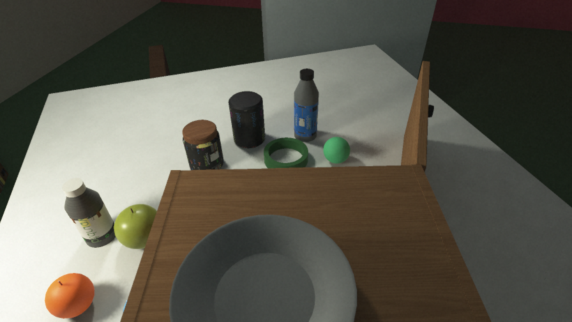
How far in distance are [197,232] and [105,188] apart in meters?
0.42

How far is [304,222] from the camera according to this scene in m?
0.38

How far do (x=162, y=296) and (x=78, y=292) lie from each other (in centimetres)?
23.9

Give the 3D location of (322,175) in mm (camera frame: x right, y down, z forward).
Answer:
(47, 19, 471)

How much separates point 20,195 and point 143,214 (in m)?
0.33

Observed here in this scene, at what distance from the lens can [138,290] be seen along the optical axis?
352 mm

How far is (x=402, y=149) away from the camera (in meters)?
0.80

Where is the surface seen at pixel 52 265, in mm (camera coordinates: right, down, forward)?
(-388, 173, 594)

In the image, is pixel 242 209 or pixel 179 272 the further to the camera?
pixel 242 209

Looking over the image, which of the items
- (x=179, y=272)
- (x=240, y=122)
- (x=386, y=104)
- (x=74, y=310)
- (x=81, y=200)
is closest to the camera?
(x=179, y=272)

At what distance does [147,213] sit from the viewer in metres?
0.59

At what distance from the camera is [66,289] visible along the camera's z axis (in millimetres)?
499

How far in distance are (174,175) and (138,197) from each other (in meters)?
0.28

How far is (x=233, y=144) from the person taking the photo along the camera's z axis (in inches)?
32.62

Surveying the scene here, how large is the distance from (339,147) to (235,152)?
234 mm

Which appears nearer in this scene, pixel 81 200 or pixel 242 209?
pixel 242 209

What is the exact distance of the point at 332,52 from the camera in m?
1.19

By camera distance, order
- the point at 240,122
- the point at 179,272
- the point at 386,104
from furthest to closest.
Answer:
the point at 386,104 > the point at 240,122 > the point at 179,272

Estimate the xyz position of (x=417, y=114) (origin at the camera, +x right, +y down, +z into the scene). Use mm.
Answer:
(220, -78, 599)

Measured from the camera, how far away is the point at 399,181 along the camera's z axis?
0.46m

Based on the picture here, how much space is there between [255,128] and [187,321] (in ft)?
1.68

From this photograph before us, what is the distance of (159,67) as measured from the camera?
1.83 m

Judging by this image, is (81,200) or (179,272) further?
(81,200)
